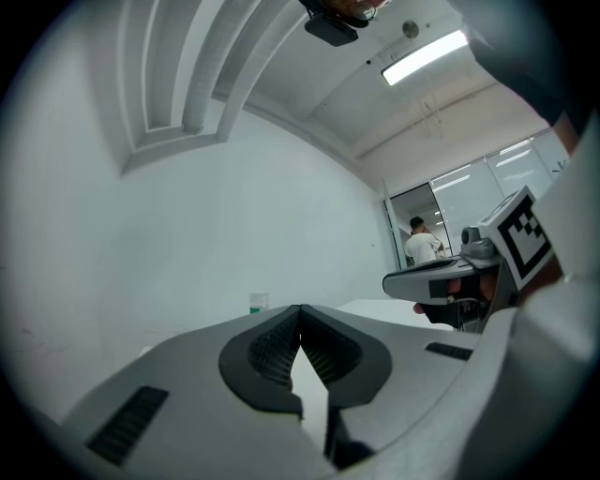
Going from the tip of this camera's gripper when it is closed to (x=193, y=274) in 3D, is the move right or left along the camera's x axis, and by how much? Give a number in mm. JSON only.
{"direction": "left", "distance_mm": 484}

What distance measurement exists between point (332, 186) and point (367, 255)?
861mm

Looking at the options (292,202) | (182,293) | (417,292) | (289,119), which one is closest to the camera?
(417,292)

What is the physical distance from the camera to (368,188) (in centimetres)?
216.2

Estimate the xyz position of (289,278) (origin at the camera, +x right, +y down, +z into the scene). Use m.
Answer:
(-0.064, 0.240, 0.830)

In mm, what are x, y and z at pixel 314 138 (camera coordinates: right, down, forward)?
(215, -1480, 1811)

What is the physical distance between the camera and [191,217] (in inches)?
22.89

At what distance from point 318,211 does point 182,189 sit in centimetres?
94.8

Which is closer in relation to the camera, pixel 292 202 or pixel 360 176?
pixel 292 202

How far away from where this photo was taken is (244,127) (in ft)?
2.943

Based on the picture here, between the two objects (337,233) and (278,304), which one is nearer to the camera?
(278,304)

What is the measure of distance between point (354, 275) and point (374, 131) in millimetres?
2856

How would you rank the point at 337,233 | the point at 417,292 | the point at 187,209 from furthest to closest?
the point at 337,233 → the point at 187,209 → the point at 417,292

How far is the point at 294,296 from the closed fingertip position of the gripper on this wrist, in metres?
0.774

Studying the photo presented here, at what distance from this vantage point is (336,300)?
1.028 meters

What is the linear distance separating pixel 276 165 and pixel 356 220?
1.059m

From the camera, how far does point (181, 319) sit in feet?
1.492

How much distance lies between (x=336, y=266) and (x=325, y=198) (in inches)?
24.78

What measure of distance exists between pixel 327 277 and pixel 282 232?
0.485m

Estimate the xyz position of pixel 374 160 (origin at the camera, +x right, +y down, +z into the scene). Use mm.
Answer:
(1645, -1730, 2676)

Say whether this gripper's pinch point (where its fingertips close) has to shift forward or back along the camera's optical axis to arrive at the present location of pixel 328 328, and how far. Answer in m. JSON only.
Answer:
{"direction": "back", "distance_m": 0.035}

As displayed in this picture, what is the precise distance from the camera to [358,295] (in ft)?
4.038

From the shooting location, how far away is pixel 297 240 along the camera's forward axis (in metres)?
0.944

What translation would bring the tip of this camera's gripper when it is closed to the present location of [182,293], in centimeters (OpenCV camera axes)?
(-51.8, 18.5, 37.7)

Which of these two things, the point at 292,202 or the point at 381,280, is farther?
the point at 381,280

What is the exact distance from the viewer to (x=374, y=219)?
1.937 meters

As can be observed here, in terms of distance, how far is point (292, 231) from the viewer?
3.060 feet
